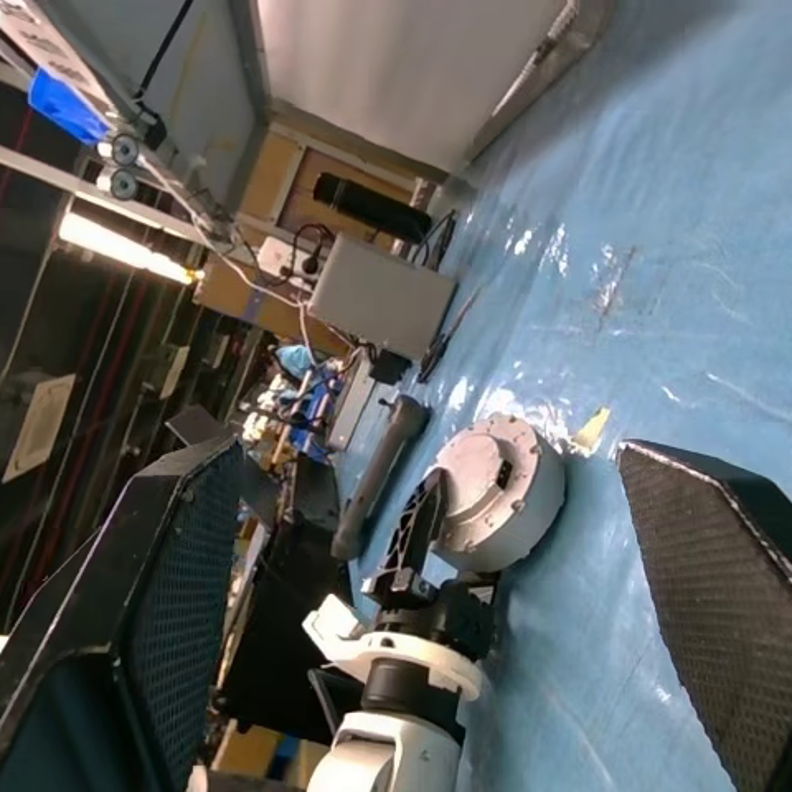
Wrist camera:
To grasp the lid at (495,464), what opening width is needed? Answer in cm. 8.6
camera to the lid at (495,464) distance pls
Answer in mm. 335
